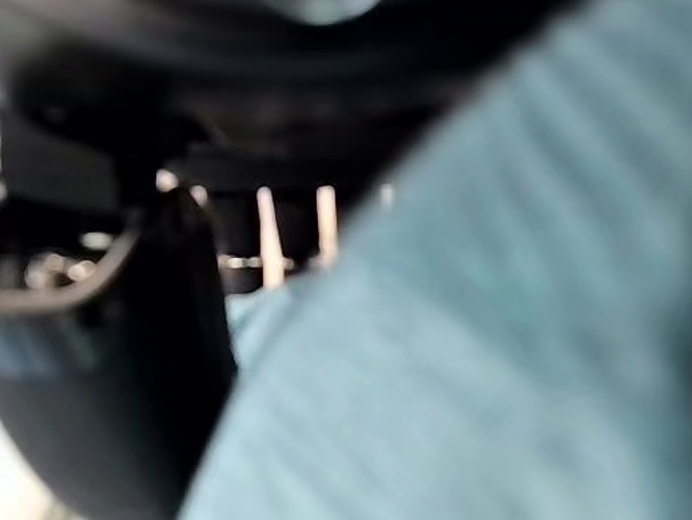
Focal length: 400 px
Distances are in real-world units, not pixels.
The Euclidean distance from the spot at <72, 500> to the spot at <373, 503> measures 2.2 in.
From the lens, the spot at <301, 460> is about 2.0 in away.
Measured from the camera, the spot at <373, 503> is 1.9 in away.
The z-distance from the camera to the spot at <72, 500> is 2.7 in.
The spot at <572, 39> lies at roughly 1.8 in from the camera.
